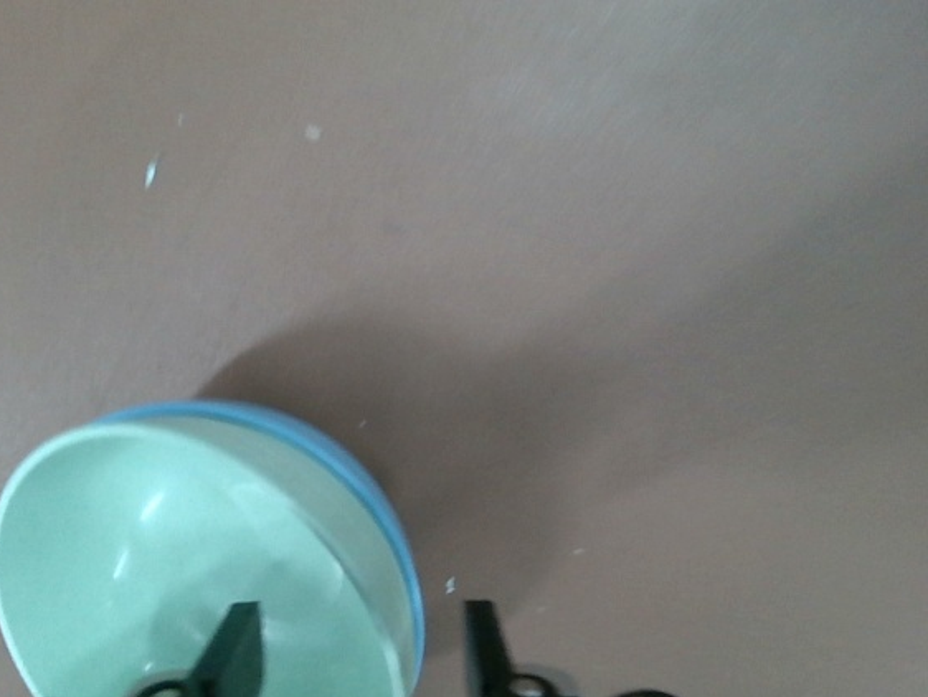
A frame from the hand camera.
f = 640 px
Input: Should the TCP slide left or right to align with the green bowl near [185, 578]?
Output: Left.
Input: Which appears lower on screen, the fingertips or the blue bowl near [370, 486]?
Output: The fingertips.
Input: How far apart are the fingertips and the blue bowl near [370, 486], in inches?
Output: 1.7 in.
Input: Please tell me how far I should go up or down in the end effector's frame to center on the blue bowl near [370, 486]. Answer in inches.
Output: 1.2 in up.
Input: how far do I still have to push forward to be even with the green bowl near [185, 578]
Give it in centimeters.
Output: 5.6 cm.
